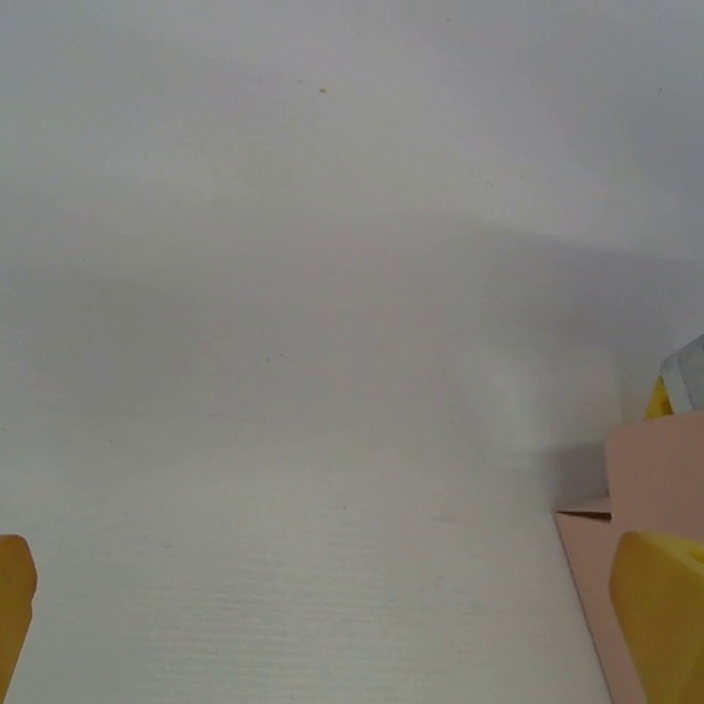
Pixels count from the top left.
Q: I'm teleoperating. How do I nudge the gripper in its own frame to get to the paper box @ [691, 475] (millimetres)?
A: 120 mm right, 42 mm down, 78 mm forward
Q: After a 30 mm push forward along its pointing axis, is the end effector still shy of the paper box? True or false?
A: true
